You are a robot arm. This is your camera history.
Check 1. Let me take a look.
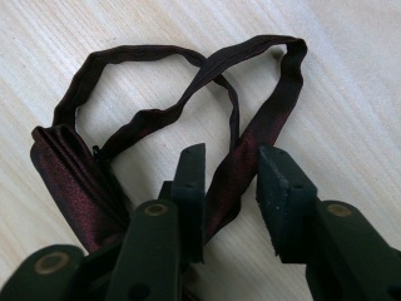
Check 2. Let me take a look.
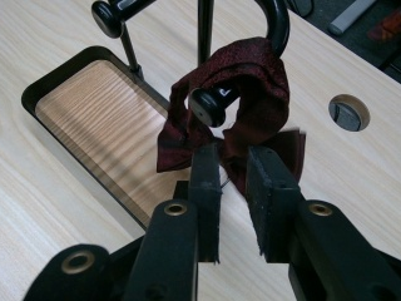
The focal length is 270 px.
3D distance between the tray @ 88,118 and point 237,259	198mm
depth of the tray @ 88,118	278mm
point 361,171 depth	282mm
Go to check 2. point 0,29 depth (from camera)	324mm
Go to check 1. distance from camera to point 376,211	120mm
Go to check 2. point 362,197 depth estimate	271mm
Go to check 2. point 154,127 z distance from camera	278mm
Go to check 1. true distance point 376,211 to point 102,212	116mm
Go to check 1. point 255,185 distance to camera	114mm
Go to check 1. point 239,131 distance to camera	124mm
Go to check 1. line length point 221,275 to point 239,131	70mm
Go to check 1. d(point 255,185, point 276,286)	54mm
